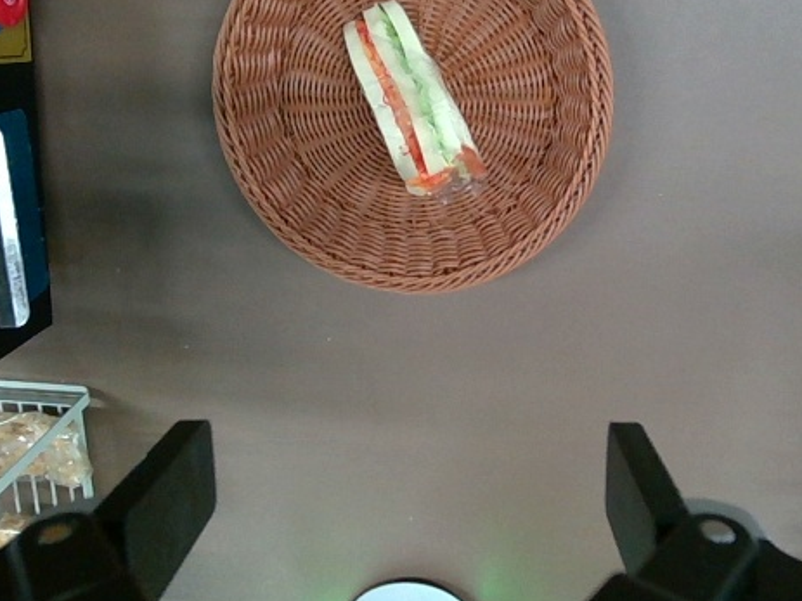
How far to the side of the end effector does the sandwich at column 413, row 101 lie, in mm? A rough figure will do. left by 21 millimetres
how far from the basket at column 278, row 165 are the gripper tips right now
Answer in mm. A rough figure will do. 409 millimetres
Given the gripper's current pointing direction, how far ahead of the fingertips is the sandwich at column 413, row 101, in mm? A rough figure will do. 301 millimetres
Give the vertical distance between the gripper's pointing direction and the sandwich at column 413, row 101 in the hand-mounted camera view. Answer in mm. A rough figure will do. up by 81 millimetres
